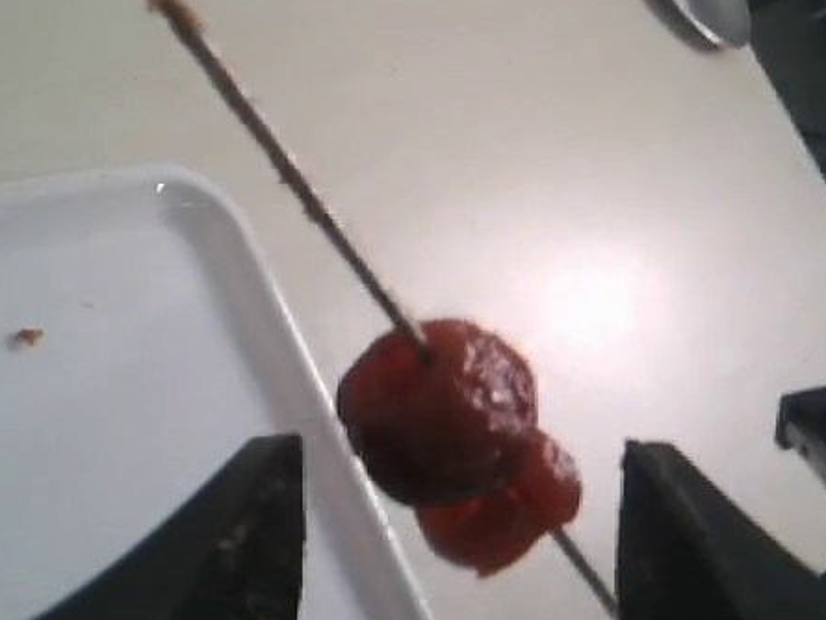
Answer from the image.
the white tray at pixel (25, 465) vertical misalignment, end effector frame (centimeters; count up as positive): -6.5
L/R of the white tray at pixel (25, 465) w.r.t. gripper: left
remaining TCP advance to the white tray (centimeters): 11.0
